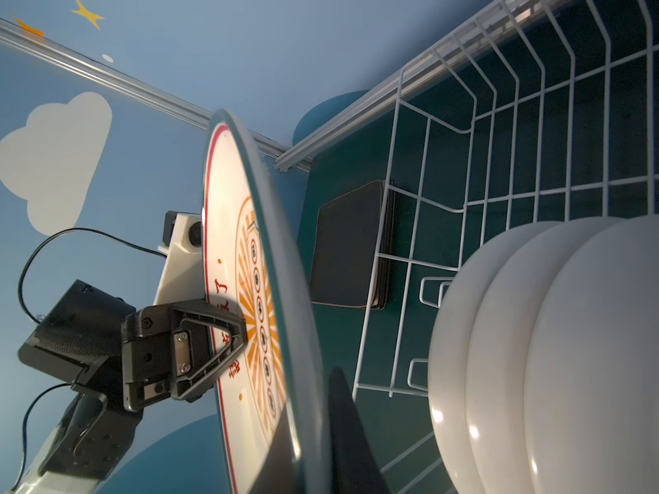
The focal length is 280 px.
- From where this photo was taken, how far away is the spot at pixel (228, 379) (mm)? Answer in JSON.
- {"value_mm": 208}
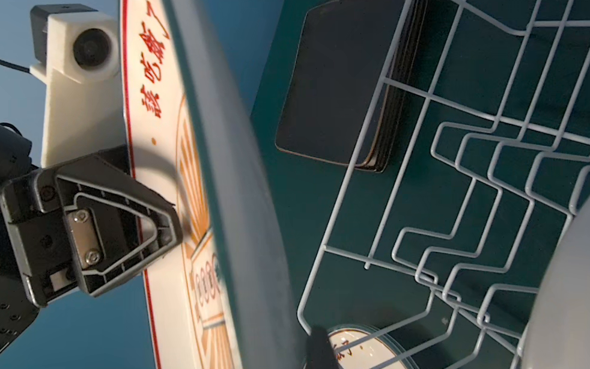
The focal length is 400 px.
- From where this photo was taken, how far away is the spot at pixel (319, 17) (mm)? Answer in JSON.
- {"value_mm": 552}
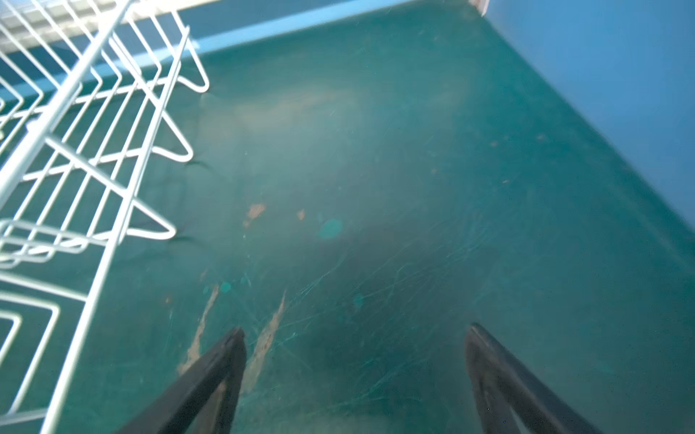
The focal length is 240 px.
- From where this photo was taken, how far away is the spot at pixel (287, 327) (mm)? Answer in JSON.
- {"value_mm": 162}
